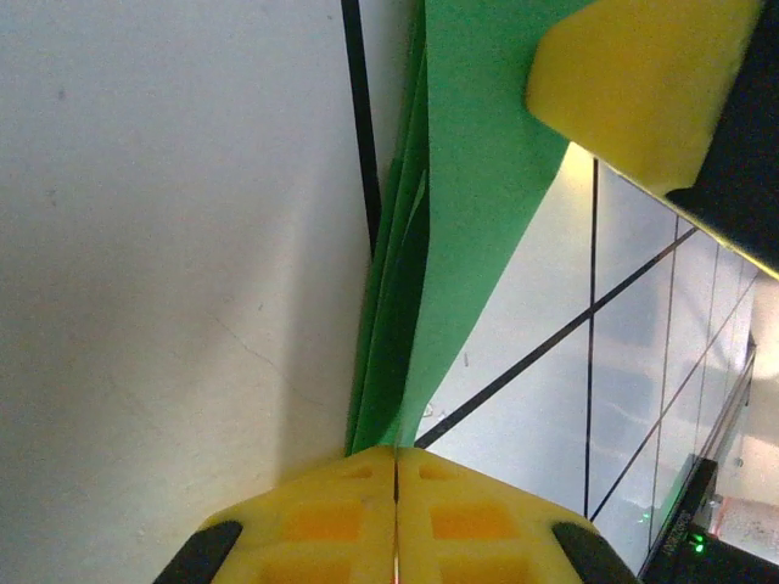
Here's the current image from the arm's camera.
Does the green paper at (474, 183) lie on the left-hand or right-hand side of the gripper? Right
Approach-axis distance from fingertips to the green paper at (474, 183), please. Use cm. 2.5 cm
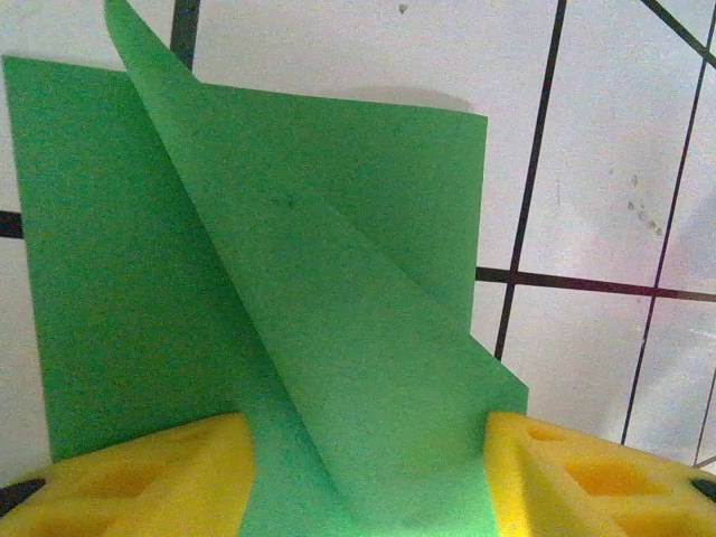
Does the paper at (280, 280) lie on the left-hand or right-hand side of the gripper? Left
